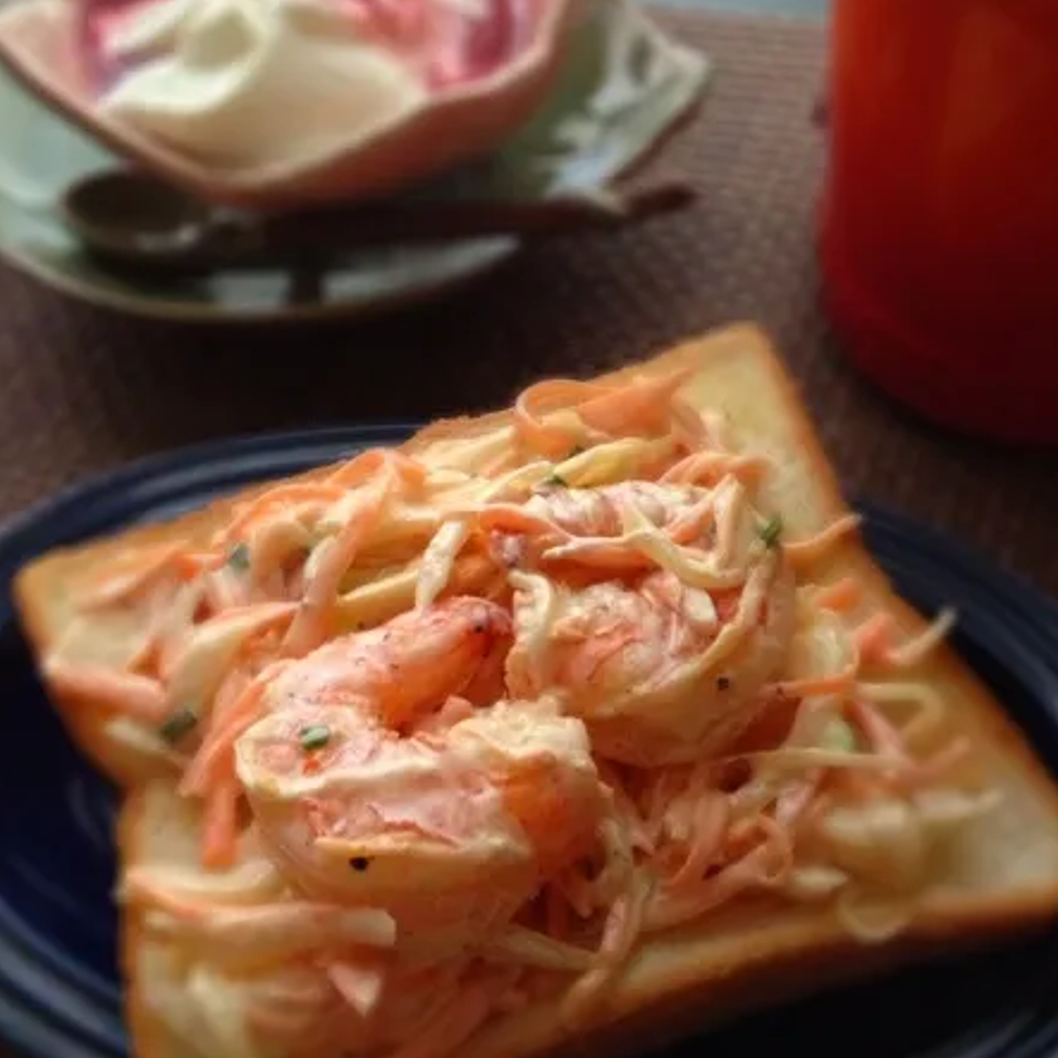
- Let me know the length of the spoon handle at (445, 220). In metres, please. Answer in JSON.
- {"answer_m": 0.093}
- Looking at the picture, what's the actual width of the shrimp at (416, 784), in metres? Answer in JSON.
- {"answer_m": 0.037}
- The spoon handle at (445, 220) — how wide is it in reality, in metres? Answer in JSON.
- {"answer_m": 0.007}
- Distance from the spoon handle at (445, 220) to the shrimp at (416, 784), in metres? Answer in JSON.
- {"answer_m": 0.265}
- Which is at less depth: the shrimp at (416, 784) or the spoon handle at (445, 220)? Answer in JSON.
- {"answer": "shrimp"}
